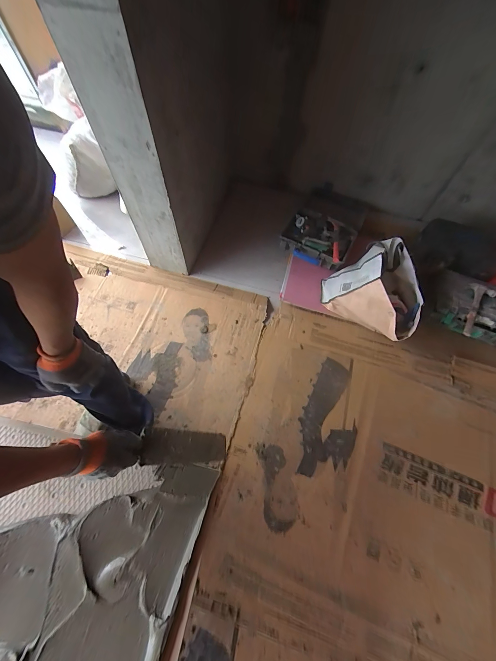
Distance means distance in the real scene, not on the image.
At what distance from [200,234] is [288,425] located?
106.5 cm

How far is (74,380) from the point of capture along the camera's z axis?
57.5cm

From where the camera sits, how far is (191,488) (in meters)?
0.563

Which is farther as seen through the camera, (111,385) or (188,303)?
(188,303)

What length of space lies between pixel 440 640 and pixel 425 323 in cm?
107.7

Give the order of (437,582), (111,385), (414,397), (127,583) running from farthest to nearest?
1. (414,397)
2. (437,582)
3. (111,385)
4. (127,583)

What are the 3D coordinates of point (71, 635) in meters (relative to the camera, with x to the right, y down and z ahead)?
(-0.314, 0.543, 0.465)

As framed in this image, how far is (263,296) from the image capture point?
1267 mm

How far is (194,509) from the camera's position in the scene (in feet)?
1.784

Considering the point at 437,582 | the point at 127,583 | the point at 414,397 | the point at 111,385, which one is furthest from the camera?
the point at 414,397

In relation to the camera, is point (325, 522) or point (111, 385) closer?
point (111, 385)

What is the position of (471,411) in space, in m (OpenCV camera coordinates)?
(0.921, 0.333, 1.076)

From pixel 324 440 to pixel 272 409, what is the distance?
8.81 inches

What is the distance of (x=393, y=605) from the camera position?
78.3cm

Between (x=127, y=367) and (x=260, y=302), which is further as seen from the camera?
(x=260, y=302)

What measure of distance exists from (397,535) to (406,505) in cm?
9.7

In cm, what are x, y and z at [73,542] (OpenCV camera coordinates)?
(-34.1, 41.4, 51.0)

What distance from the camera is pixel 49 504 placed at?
55.4 cm

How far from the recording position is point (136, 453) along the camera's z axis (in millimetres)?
514

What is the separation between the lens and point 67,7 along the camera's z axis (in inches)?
23.23

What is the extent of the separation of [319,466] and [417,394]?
52.4 cm

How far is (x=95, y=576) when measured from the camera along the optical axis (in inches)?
19.64

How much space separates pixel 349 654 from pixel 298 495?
1.331ft
